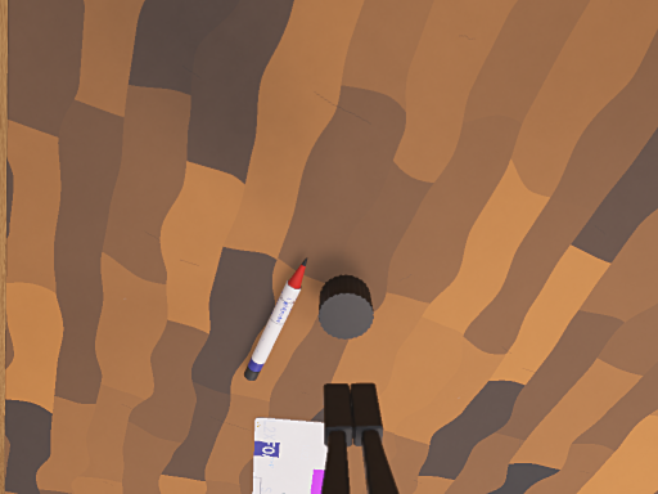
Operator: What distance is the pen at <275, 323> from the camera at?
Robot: 205 mm
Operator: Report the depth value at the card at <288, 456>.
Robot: 261 mm
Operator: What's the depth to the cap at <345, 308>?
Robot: 188 mm
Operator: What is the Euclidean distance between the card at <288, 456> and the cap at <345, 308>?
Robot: 142 mm
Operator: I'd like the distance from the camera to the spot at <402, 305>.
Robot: 210 mm
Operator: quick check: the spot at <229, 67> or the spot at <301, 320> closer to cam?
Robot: the spot at <229, 67>
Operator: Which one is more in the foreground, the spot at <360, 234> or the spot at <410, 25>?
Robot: the spot at <410, 25>
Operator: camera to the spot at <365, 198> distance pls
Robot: 184 mm
